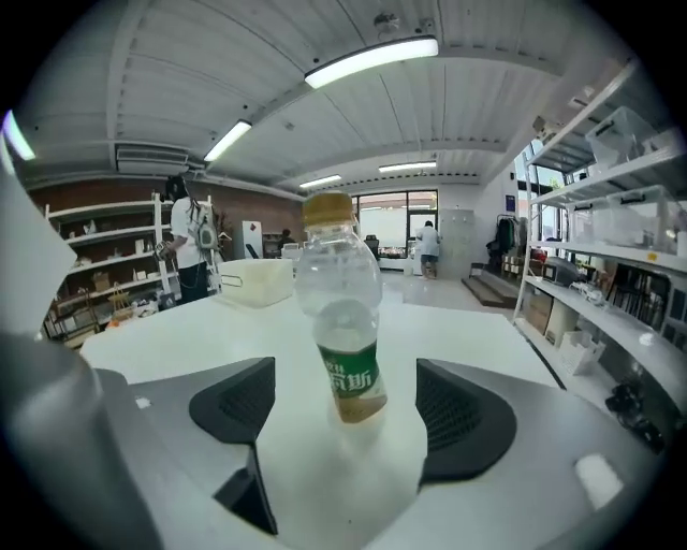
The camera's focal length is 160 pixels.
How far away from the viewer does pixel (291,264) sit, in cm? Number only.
45.7

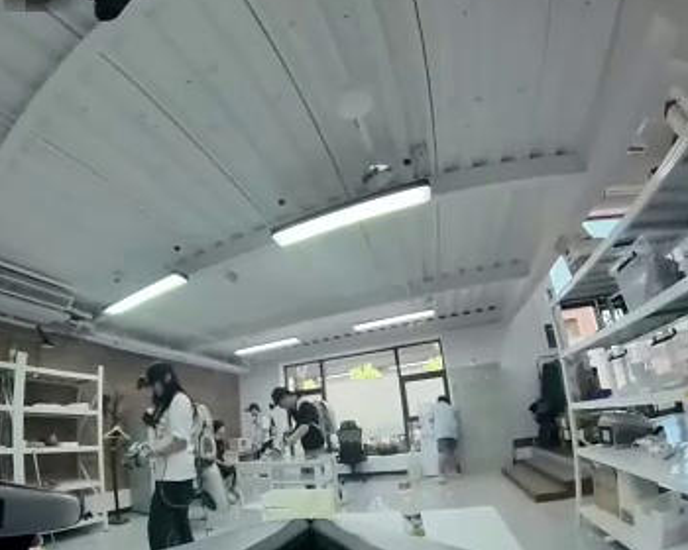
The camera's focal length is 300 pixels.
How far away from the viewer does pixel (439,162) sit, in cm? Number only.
232.7

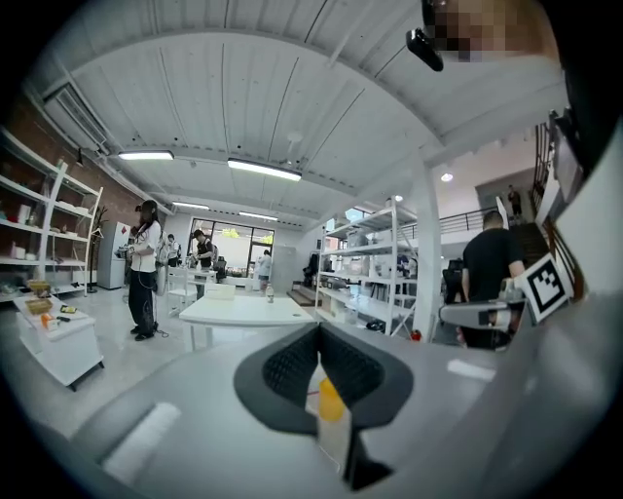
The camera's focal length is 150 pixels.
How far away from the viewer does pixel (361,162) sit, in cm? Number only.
222.8

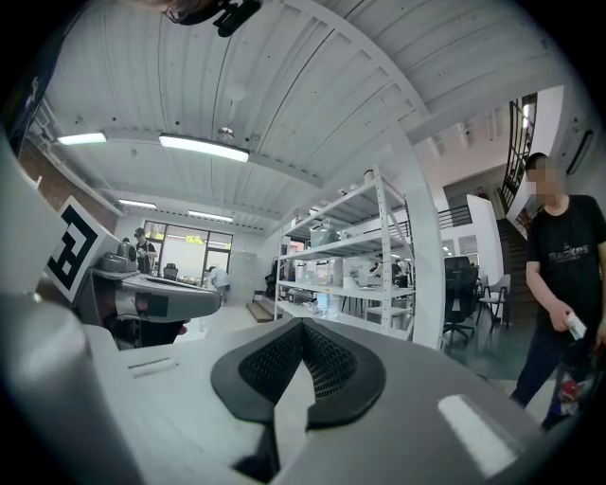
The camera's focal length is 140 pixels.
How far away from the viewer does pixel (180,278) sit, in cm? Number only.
368.5

